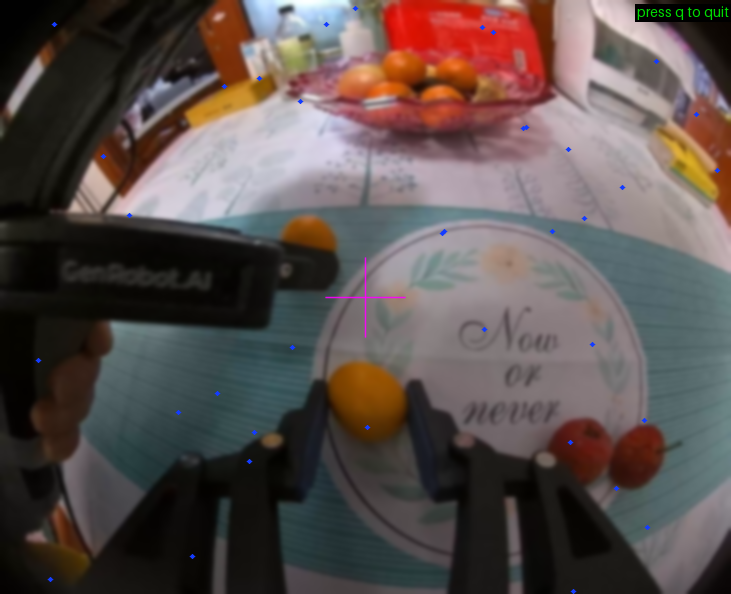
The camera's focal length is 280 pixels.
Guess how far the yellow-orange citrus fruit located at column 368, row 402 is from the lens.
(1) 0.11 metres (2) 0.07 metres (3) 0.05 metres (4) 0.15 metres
(1)
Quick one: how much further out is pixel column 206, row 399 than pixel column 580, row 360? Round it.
0.02 metres
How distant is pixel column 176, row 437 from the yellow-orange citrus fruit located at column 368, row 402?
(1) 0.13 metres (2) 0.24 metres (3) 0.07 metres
(1)
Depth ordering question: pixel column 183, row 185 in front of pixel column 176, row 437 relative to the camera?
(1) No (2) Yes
(1)
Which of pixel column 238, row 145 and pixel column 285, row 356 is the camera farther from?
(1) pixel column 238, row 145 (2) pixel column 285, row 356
(1)
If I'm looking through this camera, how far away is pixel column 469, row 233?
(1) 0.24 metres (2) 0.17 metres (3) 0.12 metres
(2)
